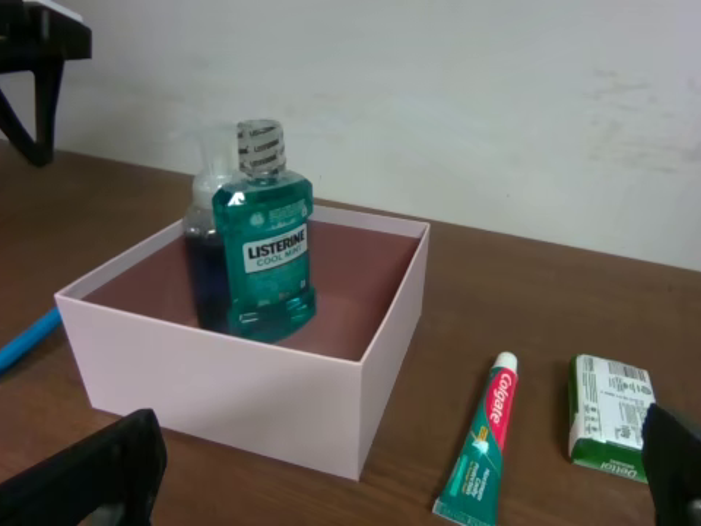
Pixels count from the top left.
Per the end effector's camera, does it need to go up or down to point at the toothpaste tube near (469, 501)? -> Down
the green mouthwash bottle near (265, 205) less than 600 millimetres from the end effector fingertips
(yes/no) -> Yes
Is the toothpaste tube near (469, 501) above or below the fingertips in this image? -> Below
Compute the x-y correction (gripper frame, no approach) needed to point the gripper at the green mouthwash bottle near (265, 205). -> Left 92 millimetres and down 32 millimetres
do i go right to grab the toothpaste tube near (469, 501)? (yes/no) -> Yes
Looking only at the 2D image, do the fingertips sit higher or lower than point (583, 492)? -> Higher
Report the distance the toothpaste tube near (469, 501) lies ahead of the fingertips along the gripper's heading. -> Around 113 millimetres
